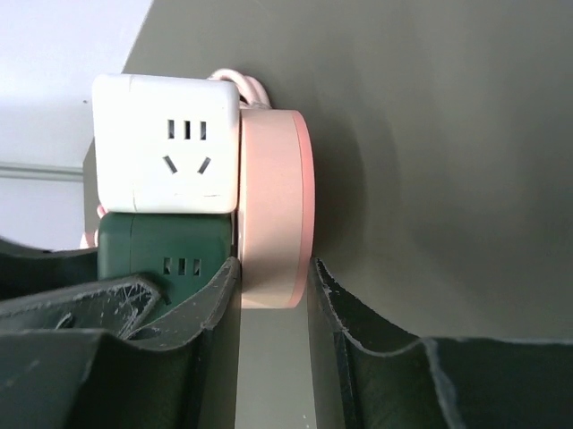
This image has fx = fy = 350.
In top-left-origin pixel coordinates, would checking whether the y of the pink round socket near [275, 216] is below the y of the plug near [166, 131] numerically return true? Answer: No.
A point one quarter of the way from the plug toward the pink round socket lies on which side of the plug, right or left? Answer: Right.
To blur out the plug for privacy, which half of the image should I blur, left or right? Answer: Left.
